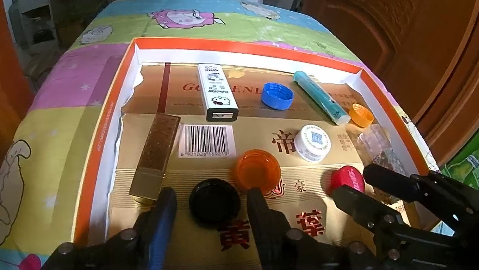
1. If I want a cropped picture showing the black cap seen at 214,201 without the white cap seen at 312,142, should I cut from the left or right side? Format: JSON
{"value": "right"}
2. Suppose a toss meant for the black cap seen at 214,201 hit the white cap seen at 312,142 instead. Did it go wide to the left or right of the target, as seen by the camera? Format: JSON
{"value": "right"}
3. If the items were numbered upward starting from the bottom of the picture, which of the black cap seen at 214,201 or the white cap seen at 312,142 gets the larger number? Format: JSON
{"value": "the white cap"}
